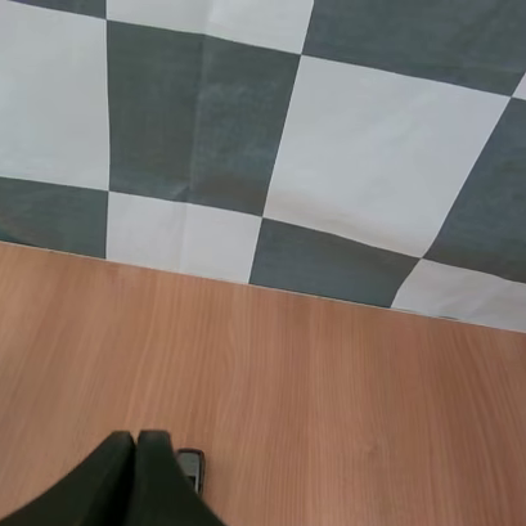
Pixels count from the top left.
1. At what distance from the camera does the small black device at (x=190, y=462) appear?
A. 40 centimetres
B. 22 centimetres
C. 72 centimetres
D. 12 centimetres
A
